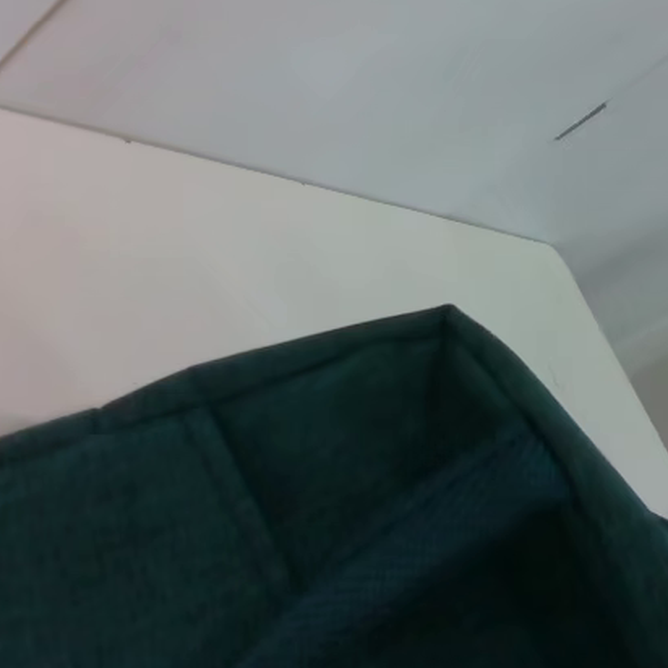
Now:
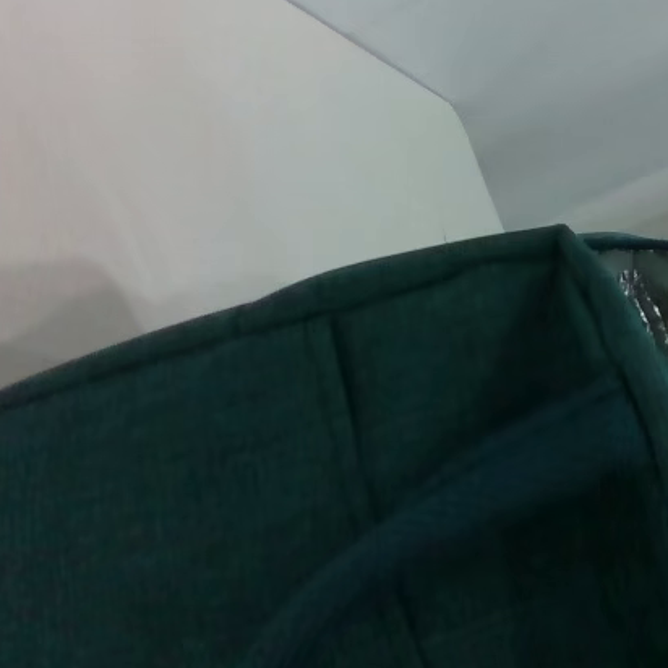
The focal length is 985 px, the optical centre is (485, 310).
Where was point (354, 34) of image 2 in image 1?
[454, 212]
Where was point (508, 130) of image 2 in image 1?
[611, 253]
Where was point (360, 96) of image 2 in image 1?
[465, 265]
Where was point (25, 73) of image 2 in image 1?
[190, 339]
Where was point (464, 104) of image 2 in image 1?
[564, 242]
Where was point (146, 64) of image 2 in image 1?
[281, 299]
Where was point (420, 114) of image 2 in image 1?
[523, 263]
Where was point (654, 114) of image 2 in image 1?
out of view
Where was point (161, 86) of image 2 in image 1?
[294, 314]
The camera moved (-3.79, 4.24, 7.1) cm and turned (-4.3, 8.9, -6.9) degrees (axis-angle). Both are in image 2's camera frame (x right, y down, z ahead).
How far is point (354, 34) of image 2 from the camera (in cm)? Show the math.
In image 1: (454, 212)
Lens distortion: small
Corrected for the turn = (454, 212) rotated by (4.3, -8.9, 6.9) degrees = (315, 122)
Shift in y = 122 - 34 = 88 px
Pixels from centre = 122 - 310 = -188 px
Depth = (focal length * move down - pixels from centre * move ahead) / shift = (985 * 4.24 - (-188) * 7.1) / 88 = (4176.4 - (-1334.8)) / 88 = 5511.2 / 88 = 62.6 cm
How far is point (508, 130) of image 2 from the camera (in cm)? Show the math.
In image 1: (611, 253)
Lens distortion: small
Corrected for the turn = (611, 253) rotated by (4.3, -8.9, 6.9) degrees = (468, 186)
Shift in y = 186 - 130 = 56 px
Pixels from centre = 186 - 310 = -124 px
Depth = (focal length * move down - pixels from centre * move ahead) / shift = (985 * 4.24 - (-124) * 7.1) / 56 = (4176.4 - (-880.4)) / 56 = 5056.8 / 56 = 90.3 cm
